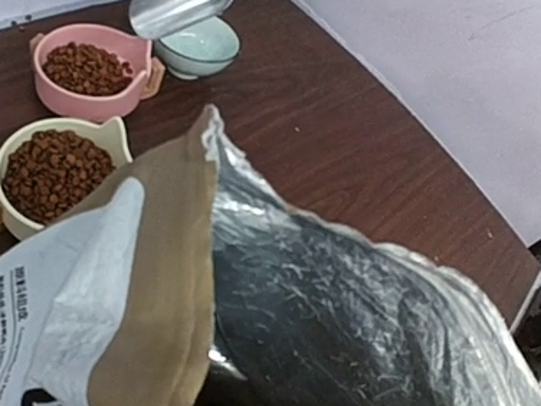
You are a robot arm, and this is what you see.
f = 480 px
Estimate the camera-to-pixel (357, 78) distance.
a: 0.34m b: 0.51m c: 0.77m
c
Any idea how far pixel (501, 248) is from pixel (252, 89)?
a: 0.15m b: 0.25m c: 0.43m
c
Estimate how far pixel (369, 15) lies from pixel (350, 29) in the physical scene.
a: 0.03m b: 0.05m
b
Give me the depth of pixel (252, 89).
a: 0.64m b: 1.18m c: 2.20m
a
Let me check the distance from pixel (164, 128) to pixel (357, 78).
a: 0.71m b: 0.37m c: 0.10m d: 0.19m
b
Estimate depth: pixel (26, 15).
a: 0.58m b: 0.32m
a
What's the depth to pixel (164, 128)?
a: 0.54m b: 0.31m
a
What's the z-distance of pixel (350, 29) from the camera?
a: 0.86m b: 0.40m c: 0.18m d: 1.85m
a
